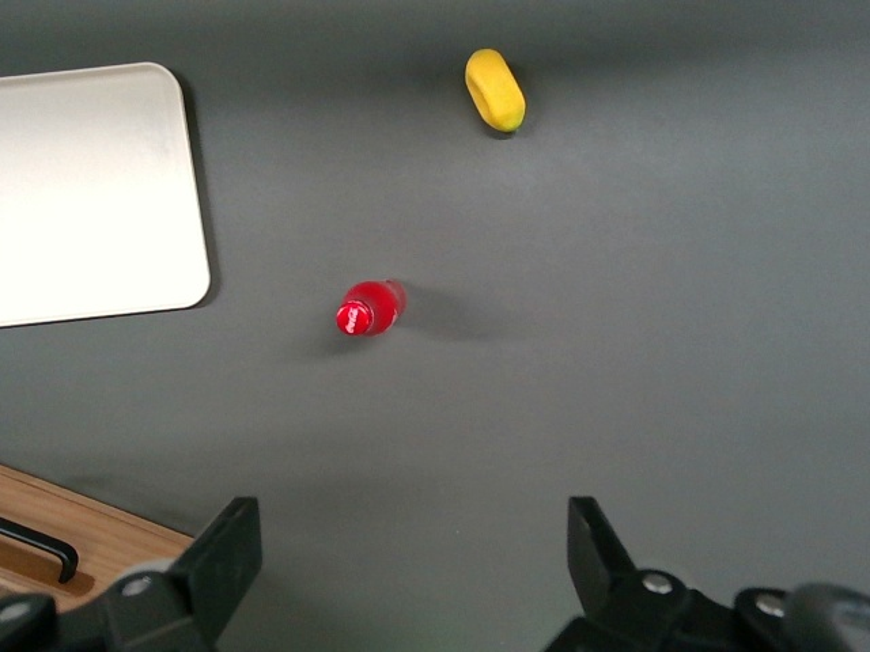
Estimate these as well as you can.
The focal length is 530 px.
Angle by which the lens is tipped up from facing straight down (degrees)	7
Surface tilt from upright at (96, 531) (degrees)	5
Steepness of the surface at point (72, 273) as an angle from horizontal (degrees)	1
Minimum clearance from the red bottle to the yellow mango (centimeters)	19
